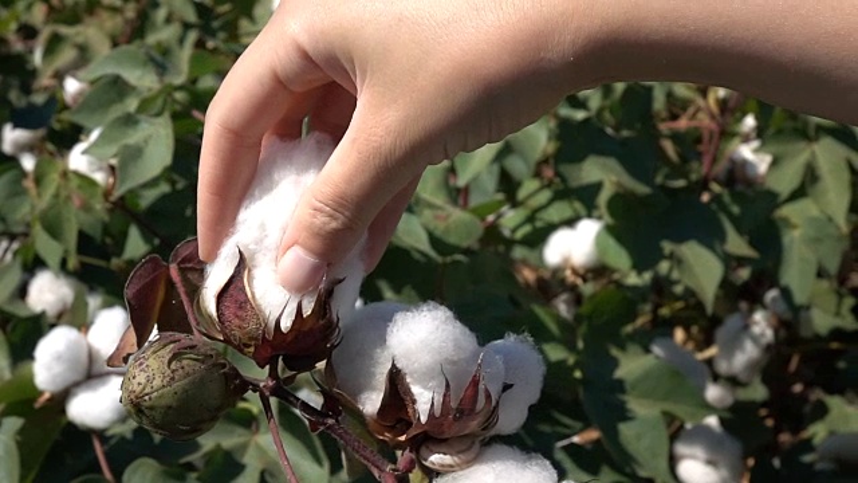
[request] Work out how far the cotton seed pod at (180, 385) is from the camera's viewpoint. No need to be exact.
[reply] 0.55 metres.
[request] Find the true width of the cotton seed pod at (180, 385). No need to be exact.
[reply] 0.03 metres.
